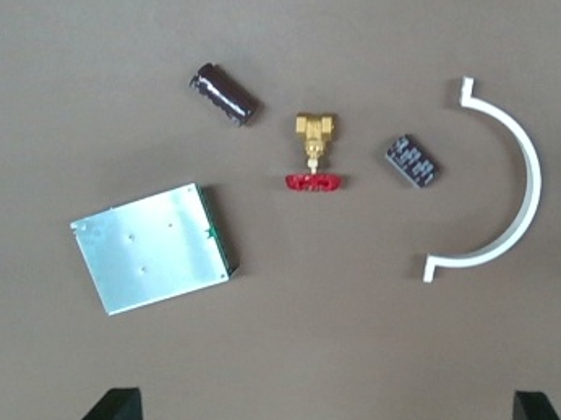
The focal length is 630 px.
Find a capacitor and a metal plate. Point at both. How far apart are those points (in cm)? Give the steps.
Capacitor: pixel (226, 96), depth ≈ 58.8 cm
Metal plate: pixel (153, 245), depth ≈ 60.0 cm
Difference in the image plane ≈ 15.8 cm
Depth difference = 60.0 − 58.8 = 1.2 cm
Distance = √(difference in the image plane² + depth difference²) = √(15.8² + 1.2²) = 15.8 cm
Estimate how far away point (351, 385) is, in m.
0.659
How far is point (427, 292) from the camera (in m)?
0.638
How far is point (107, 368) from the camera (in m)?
0.666
